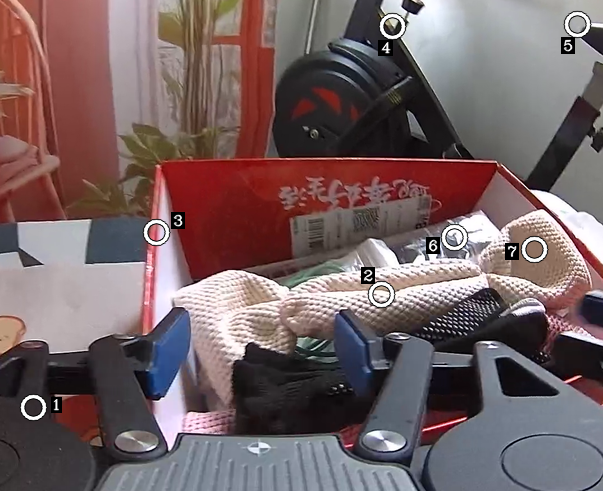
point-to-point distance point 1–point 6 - 12.4 inches
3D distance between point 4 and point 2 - 35.6 inches
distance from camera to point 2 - 9.7 inches
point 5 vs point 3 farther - point 5
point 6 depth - 12.7 inches
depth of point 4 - 36.5 inches
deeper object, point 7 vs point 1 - point 7
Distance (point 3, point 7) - 9.9 inches
